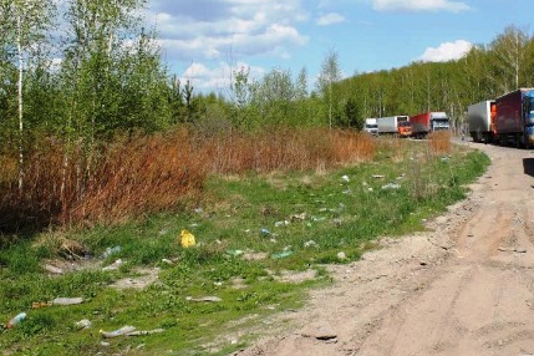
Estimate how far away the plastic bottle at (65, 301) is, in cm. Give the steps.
Edges: (51, 301), (83, 301)
Actual size ≈ 39.1 cm
Size in the image = 83 − 51 = 32 px
Focal length ≈ 620 px
Depth = focal length × actual size / size in the image = 620 × 39.1 / 32 = 757.6 cm
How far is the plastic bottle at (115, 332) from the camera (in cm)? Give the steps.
Edges: (100, 334), (136, 329)
Actual size ≈ 36.1 cm
Size in the image = √((136 − 100)² + (334 − 329)²) = 36 px
Depth = focal length × actual size / size in the image = 620 × 36.1 / 36 = 621.7 cm
